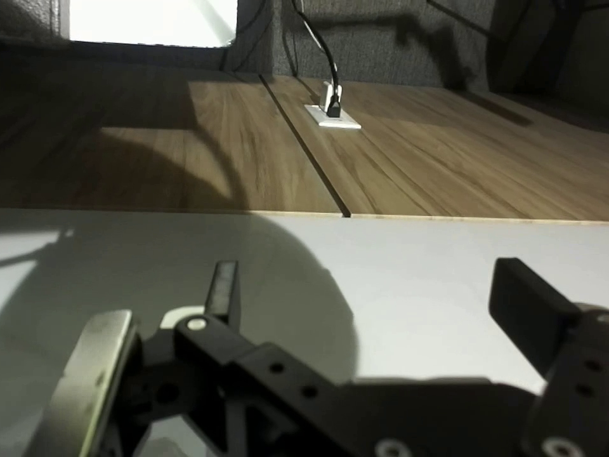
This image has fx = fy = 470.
The nearer to the camera, of the plugged socket seen at (332, 117) and point (193, 324), is point (193, 324).
The nearer to the camera, of point (518, 98) and point (60, 298), is point (60, 298).
The nearer to the camera, of point (347, 323) and point (396, 223), is point (347, 323).
The nearer to the camera, of point (357, 437) and point (202, 343), is point (357, 437).
